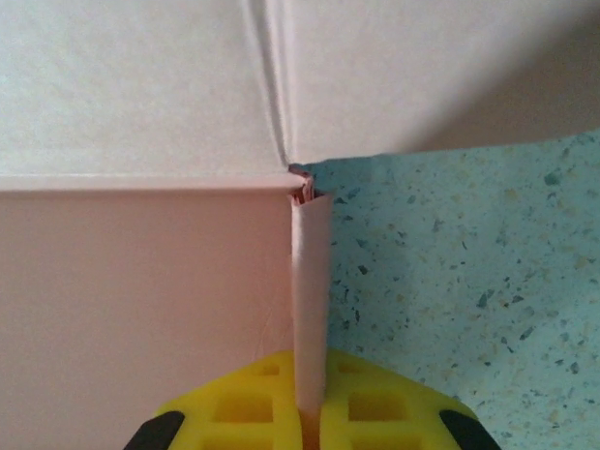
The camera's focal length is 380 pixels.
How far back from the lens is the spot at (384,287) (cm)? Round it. 10 centimetres
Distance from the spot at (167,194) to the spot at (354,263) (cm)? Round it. 5 centimetres
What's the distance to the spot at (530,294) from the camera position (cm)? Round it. 10 centimetres
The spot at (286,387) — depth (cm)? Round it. 7 centimetres
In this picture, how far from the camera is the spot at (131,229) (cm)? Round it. 10 centimetres
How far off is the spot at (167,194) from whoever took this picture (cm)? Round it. 10 centimetres
